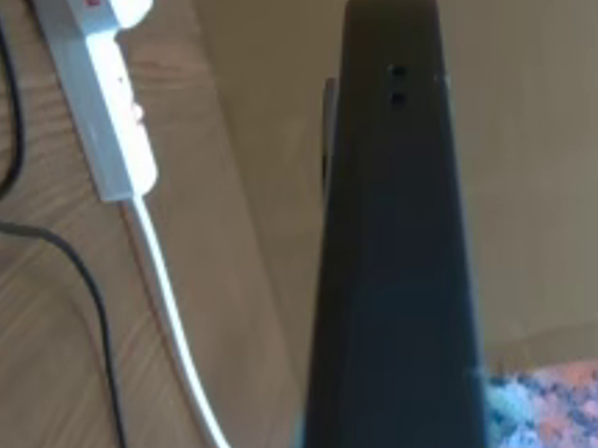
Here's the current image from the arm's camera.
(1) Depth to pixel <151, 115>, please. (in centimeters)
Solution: 73.5 cm
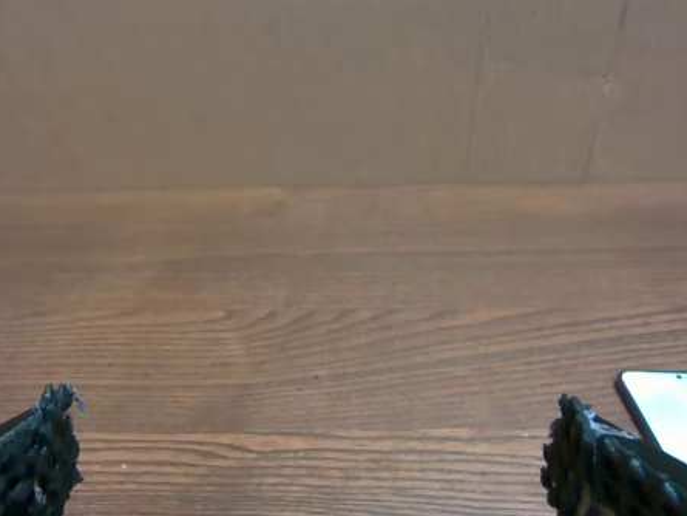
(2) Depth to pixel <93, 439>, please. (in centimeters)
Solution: 29.4 cm
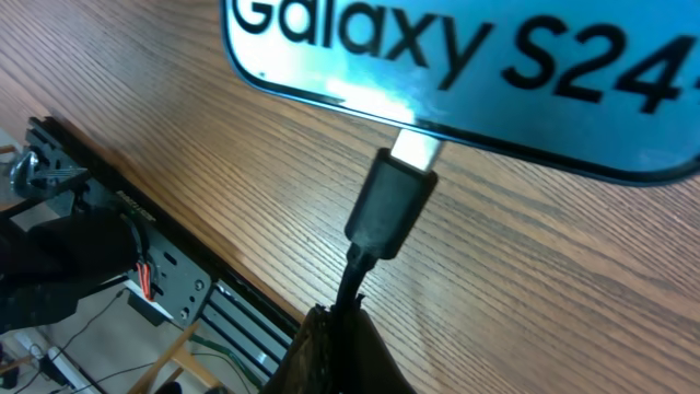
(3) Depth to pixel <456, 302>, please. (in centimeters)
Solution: 25.7 cm
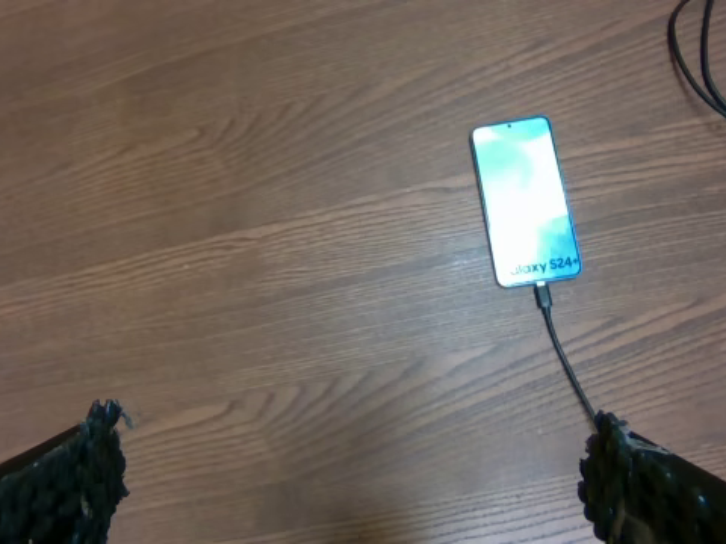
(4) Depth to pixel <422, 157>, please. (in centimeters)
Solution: 48.4 cm
